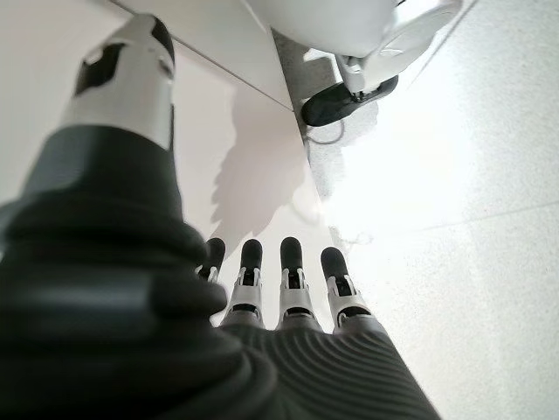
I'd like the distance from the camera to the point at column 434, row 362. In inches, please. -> Its depth is about 22.4 inches.
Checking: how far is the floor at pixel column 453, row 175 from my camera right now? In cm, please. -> Looks like 50.4 centimetres.
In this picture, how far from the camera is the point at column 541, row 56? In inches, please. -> Approximately 17.4 inches.
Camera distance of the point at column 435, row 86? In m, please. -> The point at column 435, row 86 sits about 0.492 metres away.
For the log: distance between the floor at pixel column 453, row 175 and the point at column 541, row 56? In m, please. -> I get 0.217 metres.
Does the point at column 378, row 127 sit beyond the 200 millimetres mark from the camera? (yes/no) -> Yes
